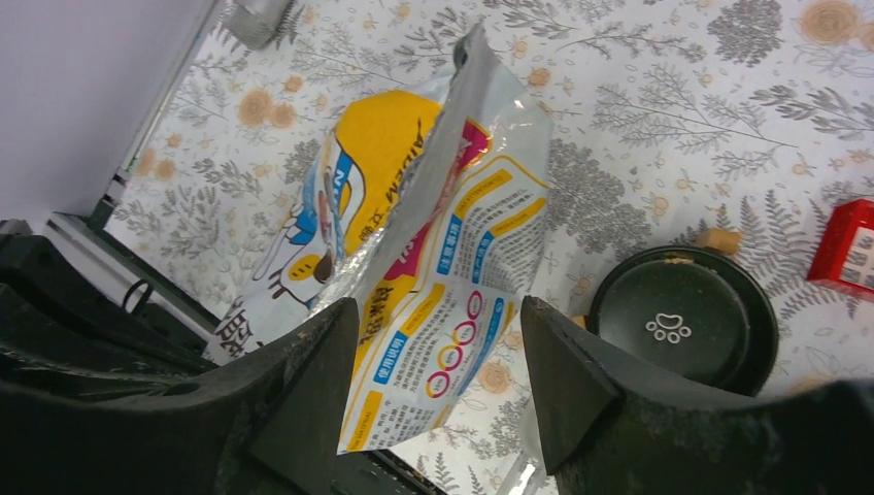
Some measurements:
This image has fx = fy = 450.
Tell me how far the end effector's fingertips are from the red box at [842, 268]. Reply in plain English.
The red box is located 0.372m from the end effector's fingertips.
